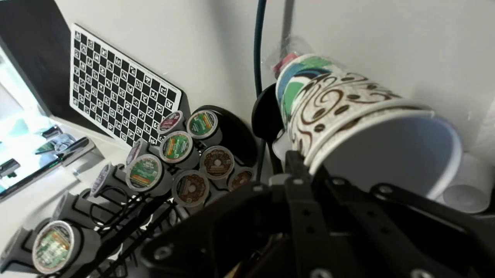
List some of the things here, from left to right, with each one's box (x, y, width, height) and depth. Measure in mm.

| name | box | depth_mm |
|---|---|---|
| coffee pod | [32, 221, 69, 54] | 307 |
| coffee pod | [52, 191, 68, 38] | 340 |
| black and white calibration board | [70, 24, 113, 122] | 583 |
| coffee pod | [89, 163, 47, 40] | 372 |
| coffee pod | [125, 154, 47, 43] | 363 |
| coffee pod | [126, 138, 34, 27] | 406 |
| coffee pod | [157, 110, 29, 25] | 442 |
| coffee pod | [160, 131, 40, 39] | 399 |
| coffee pod | [172, 170, 38, 42] | 376 |
| coffee pod | [186, 110, 36, 36] | 434 |
| coffee pod | [200, 146, 35, 43] | 409 |
| coffee pod | [227, 167, 27, 24] | 451 |

